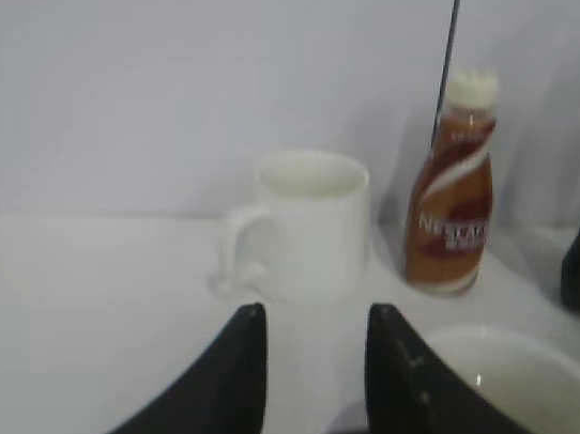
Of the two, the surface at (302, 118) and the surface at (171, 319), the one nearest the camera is the surface at (171, 319).
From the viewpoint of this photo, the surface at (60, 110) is 435 millimetres away.
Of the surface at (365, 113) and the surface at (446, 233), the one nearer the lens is the surface at (446, 233).
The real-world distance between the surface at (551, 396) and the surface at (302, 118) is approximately 287 millimetres.
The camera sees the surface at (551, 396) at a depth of 215 millimetres.
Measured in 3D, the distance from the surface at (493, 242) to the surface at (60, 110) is 381 millimetres.
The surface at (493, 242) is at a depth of 456 millimetres.
